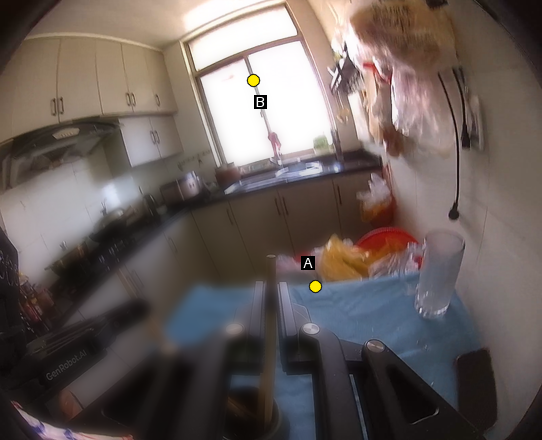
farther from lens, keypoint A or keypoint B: keypoint B
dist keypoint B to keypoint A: 1898mm
